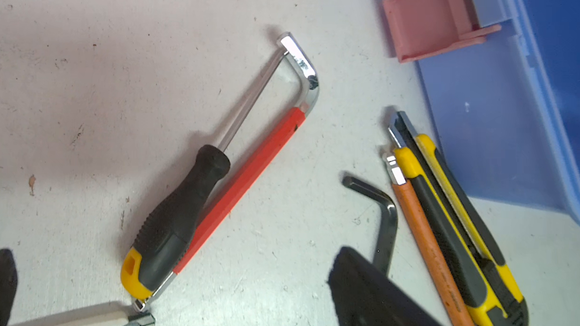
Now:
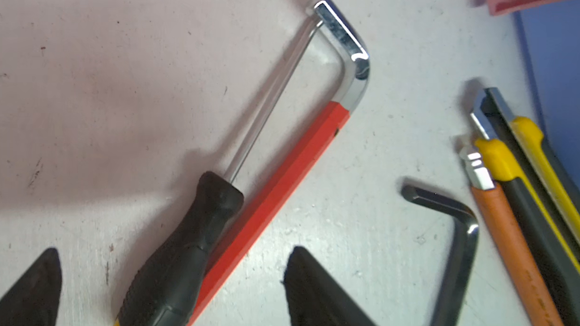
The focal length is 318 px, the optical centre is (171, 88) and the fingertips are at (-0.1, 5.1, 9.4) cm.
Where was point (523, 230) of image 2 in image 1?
[426, 216]
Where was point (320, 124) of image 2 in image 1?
[285, 122]
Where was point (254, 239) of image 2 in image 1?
[235, 201]
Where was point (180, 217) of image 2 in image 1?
[182, 178]
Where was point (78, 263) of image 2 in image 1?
[101, 209]
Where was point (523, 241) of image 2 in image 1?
[427, 224]
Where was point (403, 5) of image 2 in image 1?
[341, 50]
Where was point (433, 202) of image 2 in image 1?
[365, 189]
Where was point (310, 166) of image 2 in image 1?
[277, 151]
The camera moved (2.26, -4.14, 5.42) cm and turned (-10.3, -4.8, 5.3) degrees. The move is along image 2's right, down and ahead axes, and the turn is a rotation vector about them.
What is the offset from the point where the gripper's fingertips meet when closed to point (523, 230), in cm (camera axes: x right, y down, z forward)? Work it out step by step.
Match in image 1: (426, 216)
Lens distortion: small
Without the rotation = (426, 216) rotated by (10.3, 4.8, -5.3) degrees = (467, 135)
Shift in y = 135 - 230 = -95 px
Pixels from centre = 135 - 88 = 47 px
Depth = (focal length * move down - pixels from centre * move ahead) / shift = (318 * (-4.14) - 47 * 5.42) / (-95) = (-1316.52 - 254.74) / (-95) = -1571.26 / (-95) = 16.5 cm
Right of the camera ≈ 18.3 cm
Down from the camera ≈ 7.0 cm
Offset = (right, down, depth) - fingertips = (18.3, 7.0, 16.5) - (-0.1, 5.1, 9.4) = (18.4, 1.9, 7.1) cm
Would closing now pinch that exact spot? no
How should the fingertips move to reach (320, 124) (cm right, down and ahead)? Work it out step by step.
Match in image 1: (285, 122)
Lens distortion: small
Without the rotation = (285, 122) rotated by (10.3, 4.8, -5.3) degrees = (316, 53)
Shift in y = 53 - 124 = -71 px
Pixels from centre = 53 - 88 = -35 px
Depth = (focal length * move down - pixels from centre * move ahead) / shift = (318 * (-4.14) - (-35) * 5.42) / (-71) = (-1316.52 - (-189.7)) / (-71) = -1126.82 / (-71) = 15.9 cm
Right of the camera = (x - centre x) * depth / focal length = (320 - 171) * 15.9 / 318 = 7.4 cm
Down from the camera = (y - centre y) * depth / focal length = (124 - 88) * 15.9 / 318 = 1.8 cm
Offset = (right, down, depth) - fingertips = (7.4, 1.8, 15.9) - (-0.1, 5.1, 9.4) = (7.5, -3.3, 6.5) cm
Would closing now pinch that exact spot? no
